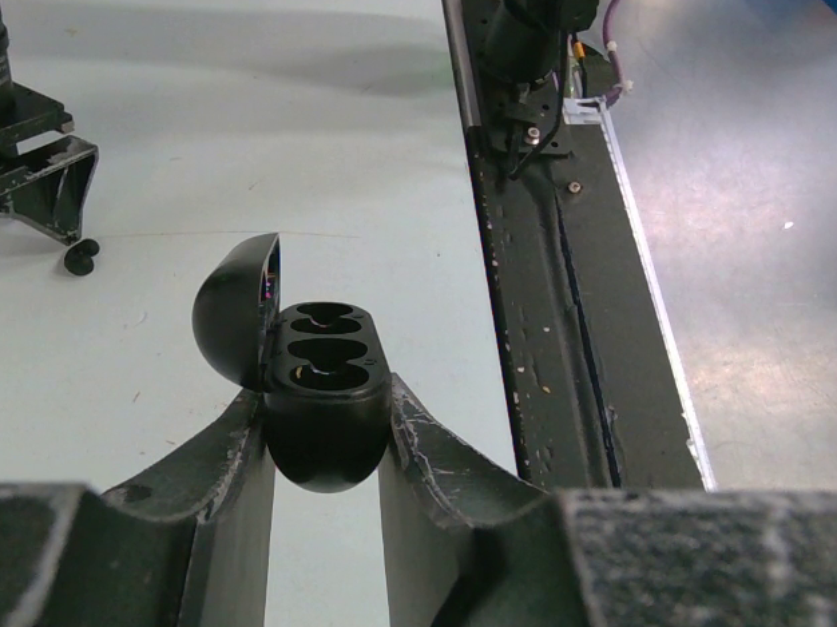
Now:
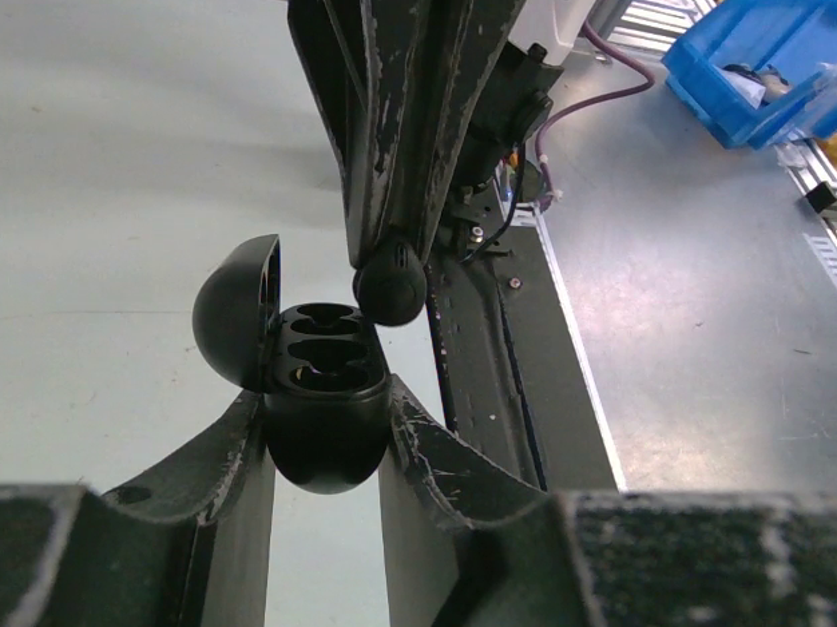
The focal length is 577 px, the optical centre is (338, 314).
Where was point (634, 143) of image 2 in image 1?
[723, 20]
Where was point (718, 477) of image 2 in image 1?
[798, 389]
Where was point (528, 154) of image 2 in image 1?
[594, 41]
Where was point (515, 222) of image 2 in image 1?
[576, 120]
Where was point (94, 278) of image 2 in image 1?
[138, 201]
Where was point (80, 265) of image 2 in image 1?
[125, 189]
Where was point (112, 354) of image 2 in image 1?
[160, 276]
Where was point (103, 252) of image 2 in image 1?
[146, 174]
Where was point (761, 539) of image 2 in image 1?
on the gripper
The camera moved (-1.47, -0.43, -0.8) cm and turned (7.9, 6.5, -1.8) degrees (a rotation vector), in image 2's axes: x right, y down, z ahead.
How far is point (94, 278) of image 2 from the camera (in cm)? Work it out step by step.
In image 1: (138, 201)
Lens distortion: small
Corrected for the turn = (138, 201) rotated by (-7.9, -6.5, 1.8) degrees = (68, 271)
Shift in x = 68 - 94 = -26 px
Pixels from centre = 68 - 338 = -270 px
Depth = (focal length · move right - pixels from centre · move ahead) / shift = (577 · (-1.47) - (-270) · (-0.8)) / (-26) = (-848.19 - 216) / (-26) = -1064.19 / (-26) = 40.9 cm
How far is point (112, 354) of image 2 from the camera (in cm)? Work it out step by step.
In image 1: (160, 276)
Lens distortion: small
Corrected for the turn = (160, 276) rotated by (-7.9, -6.5, 1.8) degrees = (85, 349)
Shift in x = 85 - 112 = -27 px
Pixels from centre = 85 - 338 = -253 px
Depth = (focal length · move right - pixels from centre · move ahead) / shift = (577 · (-1.47) - (-253) · (-0.8)) / (-27) = (-848.19 - 202.4) / (-27) = -1050.59 / (-27) = 38.9 cm
